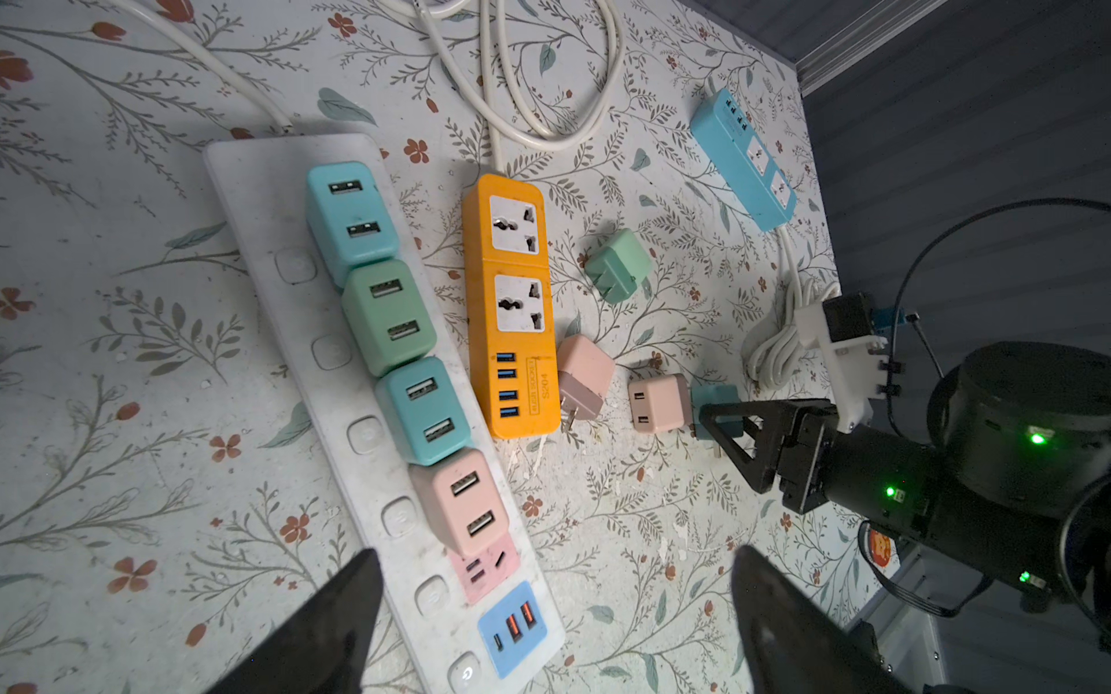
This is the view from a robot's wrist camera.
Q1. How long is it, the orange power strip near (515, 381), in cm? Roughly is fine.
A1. 16 cm

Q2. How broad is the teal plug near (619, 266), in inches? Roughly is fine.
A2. 2 in

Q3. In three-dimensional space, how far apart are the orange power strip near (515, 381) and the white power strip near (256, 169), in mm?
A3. 163 mm

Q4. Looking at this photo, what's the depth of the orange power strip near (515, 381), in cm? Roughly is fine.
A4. 24 cm

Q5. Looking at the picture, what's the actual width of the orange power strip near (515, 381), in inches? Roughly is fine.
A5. 2 in

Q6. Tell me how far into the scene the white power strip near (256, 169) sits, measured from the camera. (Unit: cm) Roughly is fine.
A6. 18 cm

